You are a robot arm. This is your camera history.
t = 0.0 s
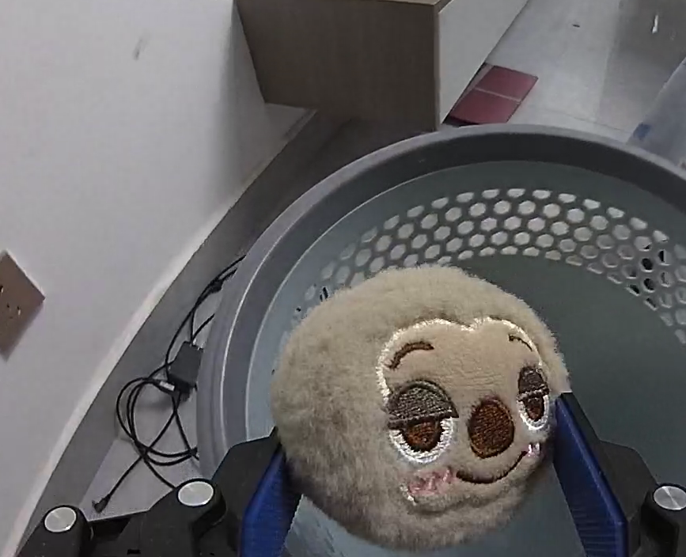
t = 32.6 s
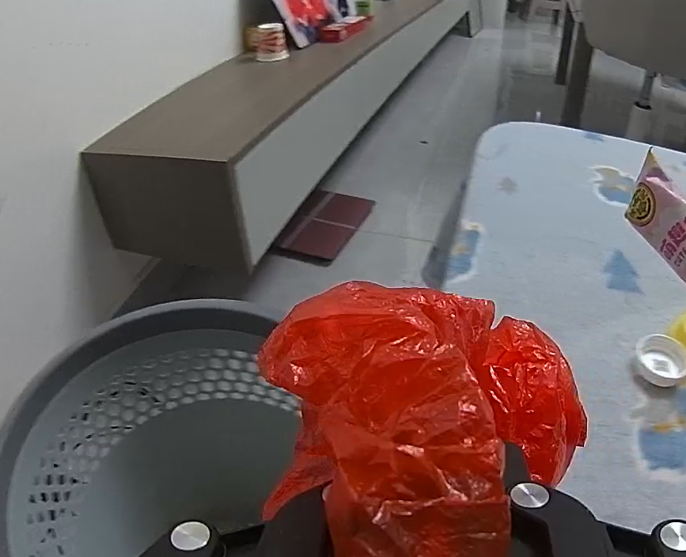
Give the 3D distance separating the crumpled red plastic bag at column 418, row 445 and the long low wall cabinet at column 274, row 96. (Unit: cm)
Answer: Roughly 85 centimetres
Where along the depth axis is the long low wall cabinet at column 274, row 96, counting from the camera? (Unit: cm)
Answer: Roughly 83 centimetres
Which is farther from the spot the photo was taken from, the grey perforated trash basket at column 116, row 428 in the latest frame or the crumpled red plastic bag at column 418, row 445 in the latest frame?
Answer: The grey perforated trash basket
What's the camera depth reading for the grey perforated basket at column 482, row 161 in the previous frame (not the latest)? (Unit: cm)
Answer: Roughly 24 centimetres
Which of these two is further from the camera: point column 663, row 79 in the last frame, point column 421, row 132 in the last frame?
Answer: Point column 663, row 79 in the last frame
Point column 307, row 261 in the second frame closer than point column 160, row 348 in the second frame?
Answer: No
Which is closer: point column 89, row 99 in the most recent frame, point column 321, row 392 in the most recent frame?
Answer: Point column 321, row 392 in the most recent frame
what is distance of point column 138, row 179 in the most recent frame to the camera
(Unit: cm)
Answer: Roughly 72 centimetres
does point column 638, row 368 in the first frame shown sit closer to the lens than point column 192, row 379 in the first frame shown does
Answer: Yes
